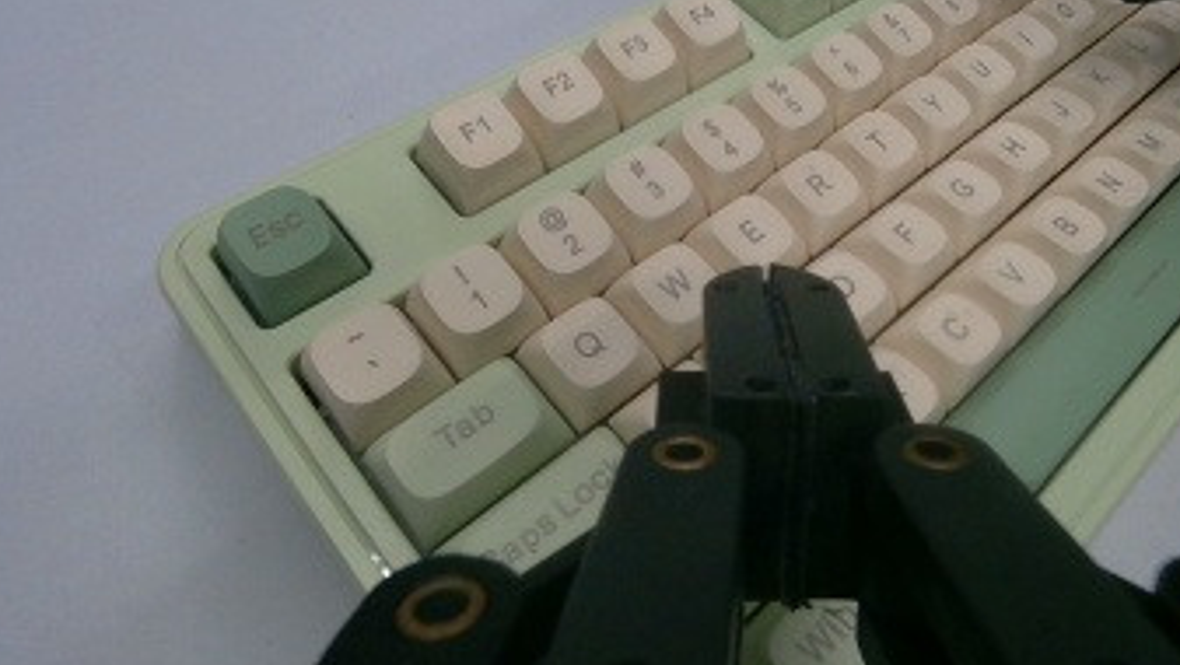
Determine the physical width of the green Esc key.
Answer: 18 millimeters
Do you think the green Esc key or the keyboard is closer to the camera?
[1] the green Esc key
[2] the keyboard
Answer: [1]
